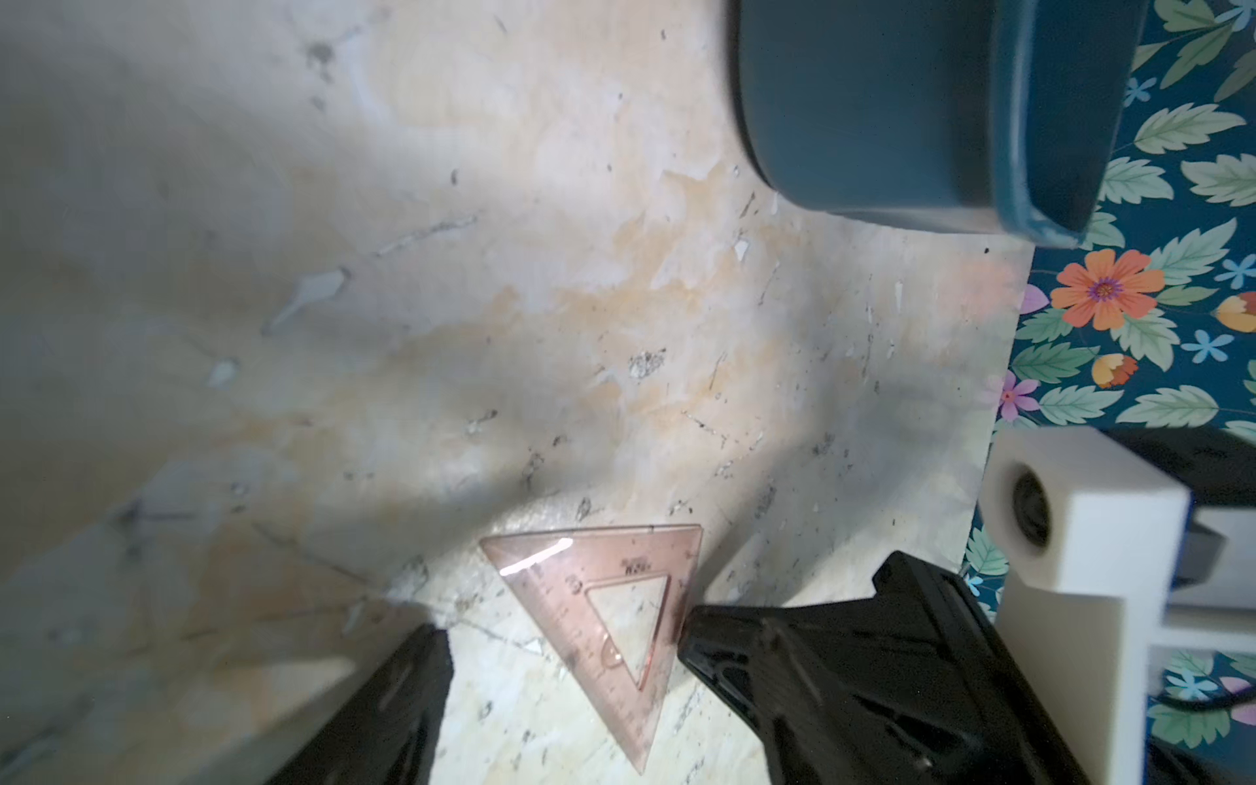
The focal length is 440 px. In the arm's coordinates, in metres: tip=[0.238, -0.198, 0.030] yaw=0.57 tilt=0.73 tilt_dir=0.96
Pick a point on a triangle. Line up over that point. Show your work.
Triangle: at (560, 568)
Spot straight below the gripper: (551, 588)
Error right in the picture ≈ 0.003 m
Error up in the picture ≈ 0.004 m
Picture right, in the arm's axes = (cos(yaw), sin(yaw)) = (cos(0.57), sin(0.57)) = (0.842, 0.540)
Picture up, in the arm's axes = (-sin(yaw), cos(yaw)) = (-0.540, 0.842)
Move = error right × picture right + error up × picture up = 0.003 × (0.842, 0.540) + 0.004 × (-0.540, 0.842) = (0.000, 0.005) m
Goal = tip + move = (0.238, -0.198) + (0.000, 0.005) = (0.238, -0.193) m
Length of the move = √(0.000² + 0.005²) = 0.005 m
Lined up already (within 0.02 m)? 0.005 < 0.02, so yes
